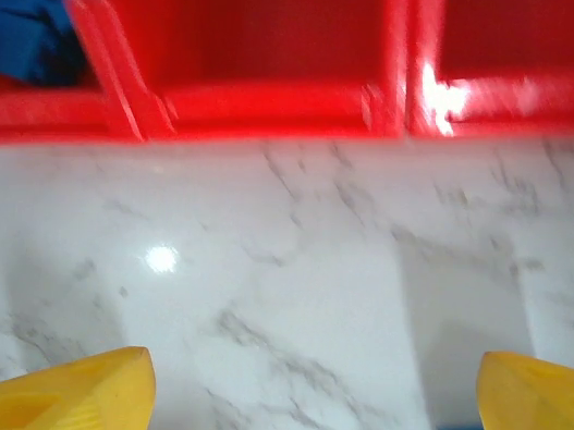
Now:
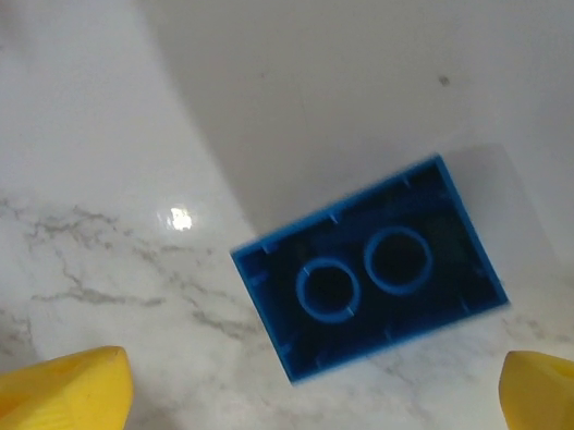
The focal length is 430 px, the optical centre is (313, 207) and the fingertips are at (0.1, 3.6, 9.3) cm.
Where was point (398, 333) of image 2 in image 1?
out of view
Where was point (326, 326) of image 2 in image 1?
out of view
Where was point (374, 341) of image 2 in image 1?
out of view
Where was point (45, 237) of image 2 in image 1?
[284, 370]
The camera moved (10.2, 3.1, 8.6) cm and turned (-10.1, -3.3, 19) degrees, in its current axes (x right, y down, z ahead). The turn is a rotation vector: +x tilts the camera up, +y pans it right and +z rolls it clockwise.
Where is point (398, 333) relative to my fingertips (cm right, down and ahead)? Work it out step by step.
In image 1: out of view, so can't triangulate
Estimated depth ≈ 8.7 cm
Right of the camera = (x − centre x) × depth / focal length = (398 − 313) × 8.7 / 430 = 1.7 cm
Down from the camera = (y − centre y) × depth / focal length = (333 − 207) × 8.7 / 430 = 2.5 cm
Offset = (right, down, depth) − fingertips = (1.7, 2.5, 8.7) − (0.1, 3.6, 9.3) = (1.6, -1.1, -0.6) cm
Between the fingers? maybe
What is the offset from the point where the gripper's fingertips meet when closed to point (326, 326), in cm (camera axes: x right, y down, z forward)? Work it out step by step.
In image 1: out of view, so can't triangulate
Estimated depth ≈ 10.1 cm
Right of the camera = (x − centre x) × depth / focal length = (326 − 313) × 10.1 / 430 = 0.3 cm
Down from the camera = (y − centre y) × depth / focal length = (326 − 207) × 10.1 / 430 = 2.8 cm
Offset = (right, down, depth) − fingertips = (0.3, 2.8, 10.1) − (0.1, 3.6, 9.3) = (0.2, -0.8, 0.8) cm
Between the fingers? maybe
